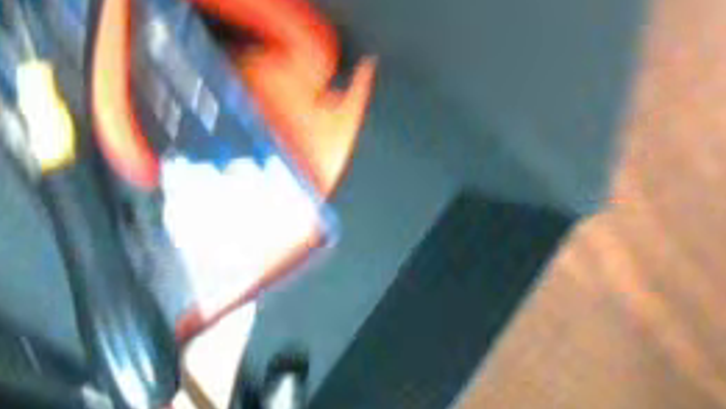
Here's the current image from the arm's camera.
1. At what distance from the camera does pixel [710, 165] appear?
41.9cm
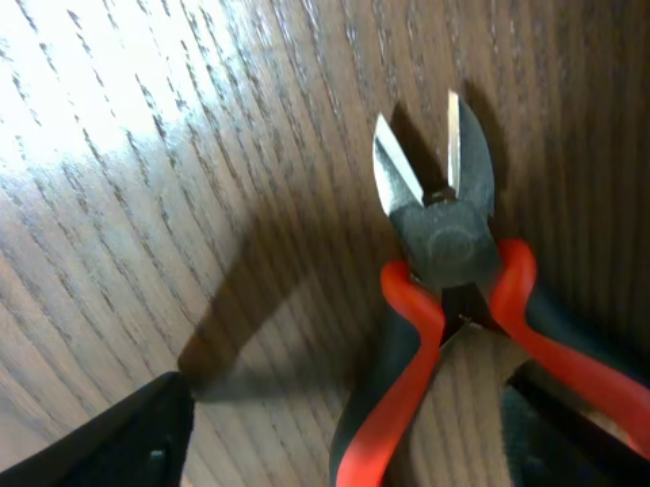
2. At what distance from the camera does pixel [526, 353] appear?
8.8cm
